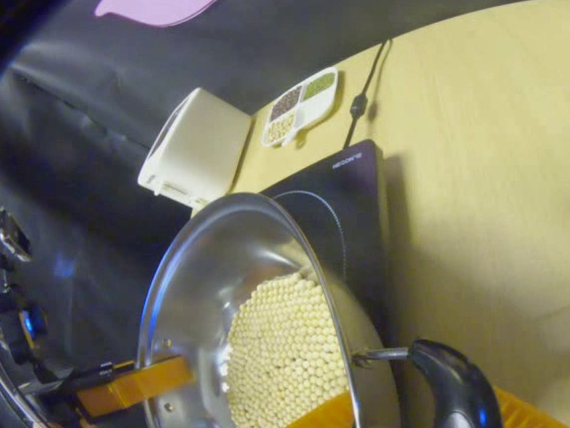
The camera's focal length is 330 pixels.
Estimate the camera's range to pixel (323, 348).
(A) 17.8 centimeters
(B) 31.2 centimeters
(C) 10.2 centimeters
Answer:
A
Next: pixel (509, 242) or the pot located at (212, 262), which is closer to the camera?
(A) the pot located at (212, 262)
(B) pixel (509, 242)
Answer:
B
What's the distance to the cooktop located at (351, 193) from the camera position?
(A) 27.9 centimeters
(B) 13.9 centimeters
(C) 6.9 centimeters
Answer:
A
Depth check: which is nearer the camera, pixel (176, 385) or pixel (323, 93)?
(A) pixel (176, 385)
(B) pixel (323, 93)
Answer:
A
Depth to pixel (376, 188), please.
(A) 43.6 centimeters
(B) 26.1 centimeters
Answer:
B
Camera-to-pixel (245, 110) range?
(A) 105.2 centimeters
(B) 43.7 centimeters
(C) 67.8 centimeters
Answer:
C
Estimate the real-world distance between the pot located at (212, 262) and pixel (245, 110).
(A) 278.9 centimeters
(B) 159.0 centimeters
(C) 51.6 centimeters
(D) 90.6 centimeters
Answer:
C
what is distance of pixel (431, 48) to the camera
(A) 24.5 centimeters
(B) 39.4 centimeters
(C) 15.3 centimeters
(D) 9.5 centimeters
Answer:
B
